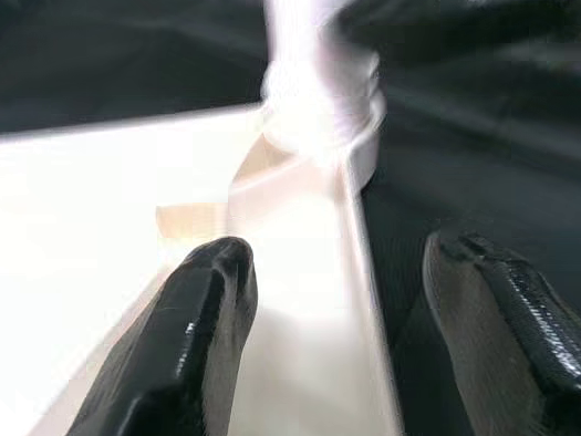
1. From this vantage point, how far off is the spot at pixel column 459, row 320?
About 3.2 in.
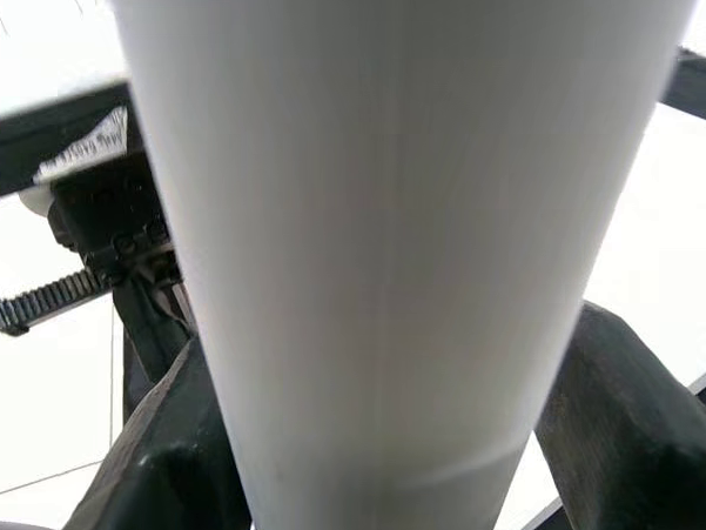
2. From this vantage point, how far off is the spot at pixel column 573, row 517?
About 2.7 in.
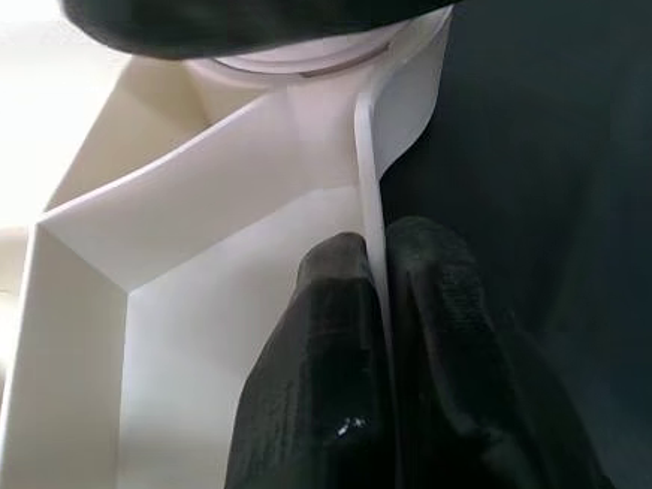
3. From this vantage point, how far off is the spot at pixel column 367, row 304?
About 2.8 in.
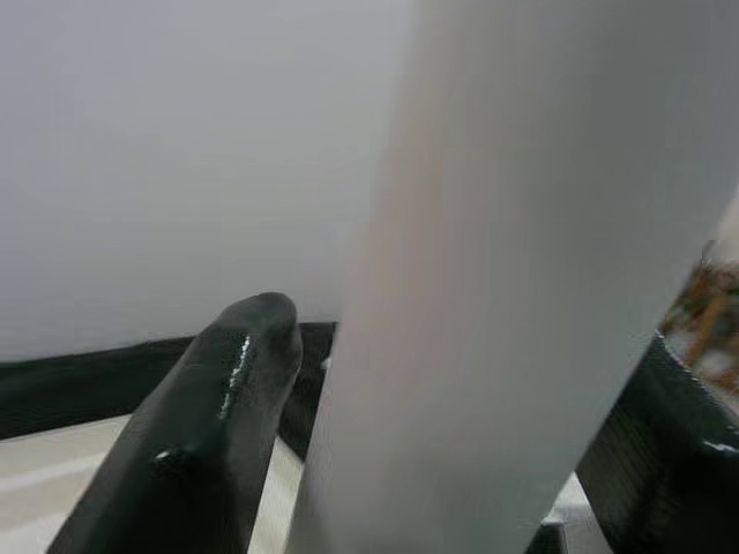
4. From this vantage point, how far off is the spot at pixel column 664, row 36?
About 1.8 in.
